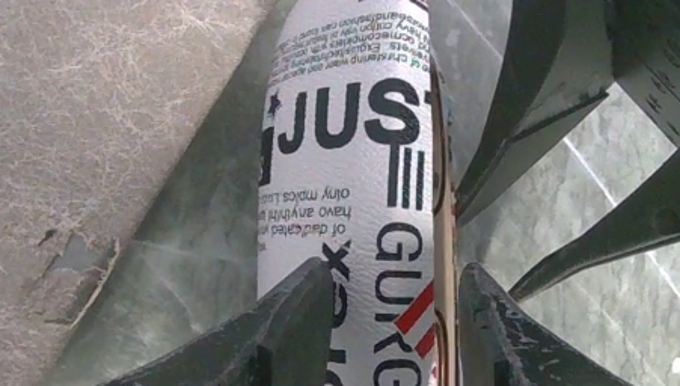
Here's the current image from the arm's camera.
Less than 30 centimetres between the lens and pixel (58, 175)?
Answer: Yes.
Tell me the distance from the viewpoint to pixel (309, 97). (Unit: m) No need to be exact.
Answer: 0.16 metres.
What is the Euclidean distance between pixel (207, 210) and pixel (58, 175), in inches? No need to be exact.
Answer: 2 inches.
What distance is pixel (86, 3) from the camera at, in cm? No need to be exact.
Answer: 17 centimetres.
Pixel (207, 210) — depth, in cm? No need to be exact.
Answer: 21 centimetres.
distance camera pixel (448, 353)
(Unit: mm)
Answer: 147 millimetres.
